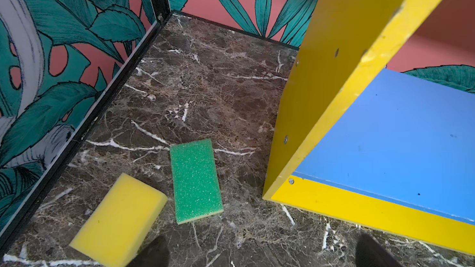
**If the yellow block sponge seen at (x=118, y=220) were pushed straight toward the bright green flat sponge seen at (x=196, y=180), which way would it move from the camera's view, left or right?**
Right.

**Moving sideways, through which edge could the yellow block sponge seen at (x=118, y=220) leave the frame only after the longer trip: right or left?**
Right.

